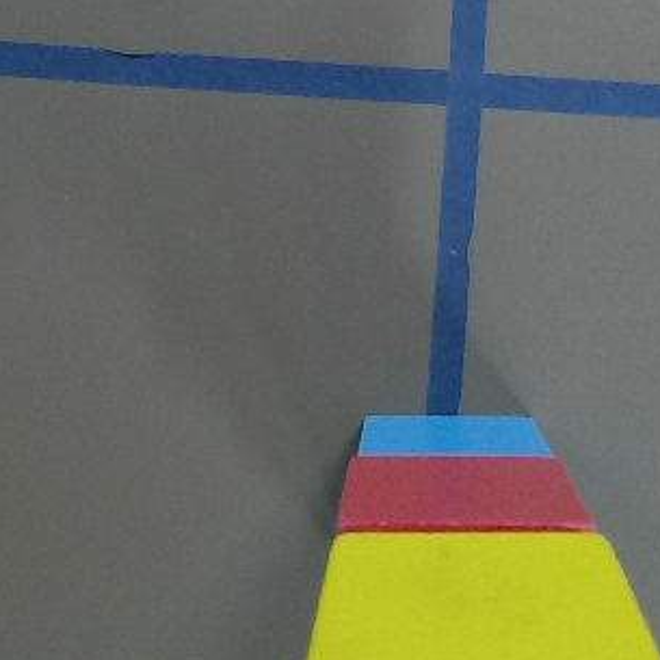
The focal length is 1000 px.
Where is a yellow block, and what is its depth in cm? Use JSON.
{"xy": [438, 624], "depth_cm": 16.6}
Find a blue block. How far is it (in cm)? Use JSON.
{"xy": [427, 433], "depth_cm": 27.1}
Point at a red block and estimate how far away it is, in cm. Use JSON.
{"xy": [394, 494], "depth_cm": 21.4}
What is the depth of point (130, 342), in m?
0.291
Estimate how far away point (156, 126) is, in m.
0.290
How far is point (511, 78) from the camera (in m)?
0.290
